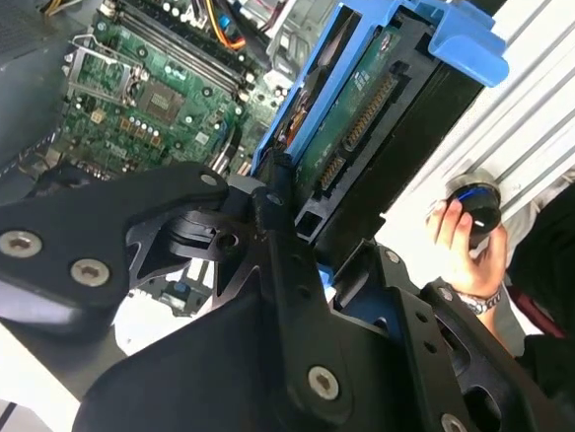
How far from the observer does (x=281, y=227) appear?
0.104m

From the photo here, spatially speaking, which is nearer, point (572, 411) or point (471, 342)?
point (471, 342)

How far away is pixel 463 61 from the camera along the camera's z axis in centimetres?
9.4

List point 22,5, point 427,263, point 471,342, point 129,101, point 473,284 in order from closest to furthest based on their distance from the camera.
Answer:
point 471,342, point 22,5, point 129,101, point 473,284, point 427,263

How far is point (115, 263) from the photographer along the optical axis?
70 millimetres

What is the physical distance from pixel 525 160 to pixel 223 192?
1.562 feet

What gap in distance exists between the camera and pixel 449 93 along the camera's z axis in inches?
4.02

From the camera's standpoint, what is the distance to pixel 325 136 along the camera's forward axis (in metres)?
0.130

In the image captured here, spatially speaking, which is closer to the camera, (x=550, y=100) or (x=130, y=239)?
(x=130, y=239)

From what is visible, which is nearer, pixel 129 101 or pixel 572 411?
pixel 129 101

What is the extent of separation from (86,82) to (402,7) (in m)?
0.394

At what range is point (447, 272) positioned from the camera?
1.643ft

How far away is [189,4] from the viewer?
0.362 metres

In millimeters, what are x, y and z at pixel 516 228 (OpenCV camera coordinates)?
(439, 24, 748)

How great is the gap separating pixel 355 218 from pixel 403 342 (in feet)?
0.156

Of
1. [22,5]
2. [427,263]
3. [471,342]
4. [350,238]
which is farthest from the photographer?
[427,263]

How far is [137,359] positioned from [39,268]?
0.071 feet

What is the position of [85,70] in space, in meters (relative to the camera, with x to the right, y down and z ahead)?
(-0.208, -0.150, 0.396)

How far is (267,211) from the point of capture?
0.109m

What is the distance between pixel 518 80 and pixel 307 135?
1.253 ft

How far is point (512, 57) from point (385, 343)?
0.426m

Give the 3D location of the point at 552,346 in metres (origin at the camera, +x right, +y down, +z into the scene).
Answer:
(0.450, 0.222, 0.661)

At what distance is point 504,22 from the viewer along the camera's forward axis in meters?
0.384
